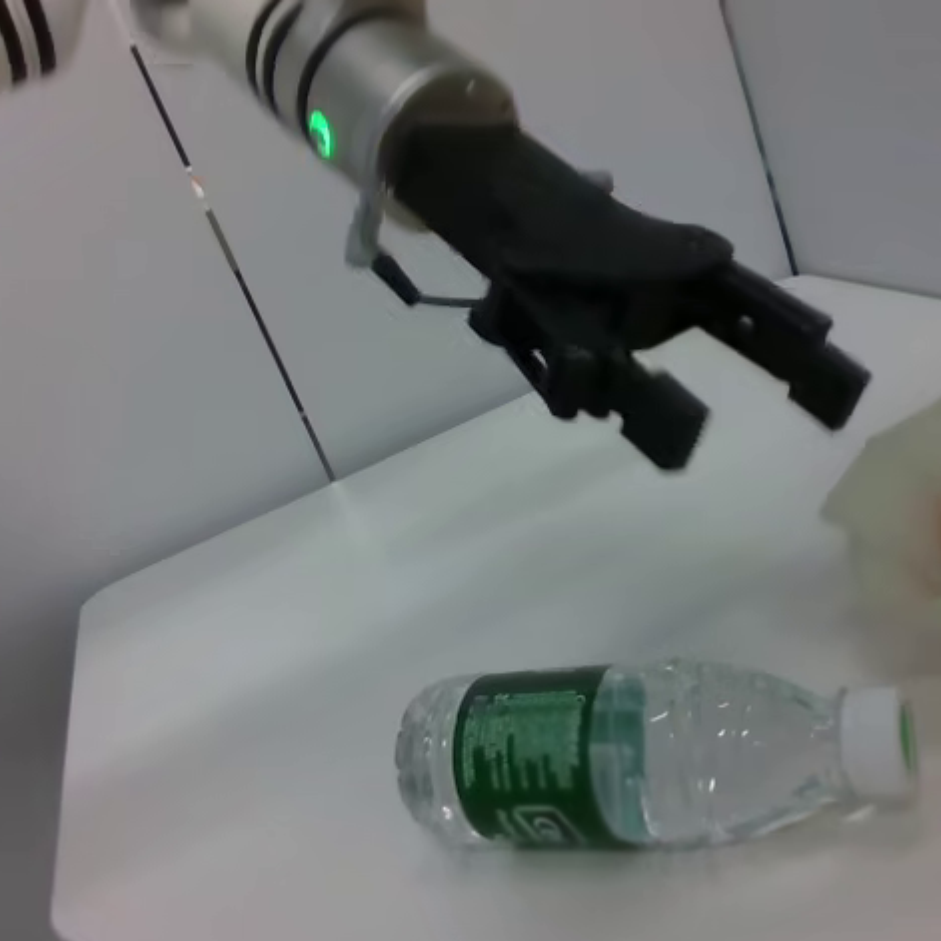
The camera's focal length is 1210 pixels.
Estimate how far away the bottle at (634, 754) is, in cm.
42.4
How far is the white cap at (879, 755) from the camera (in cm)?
38.9
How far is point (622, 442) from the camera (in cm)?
77.7
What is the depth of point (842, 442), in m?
0.662
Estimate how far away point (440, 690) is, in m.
0.456
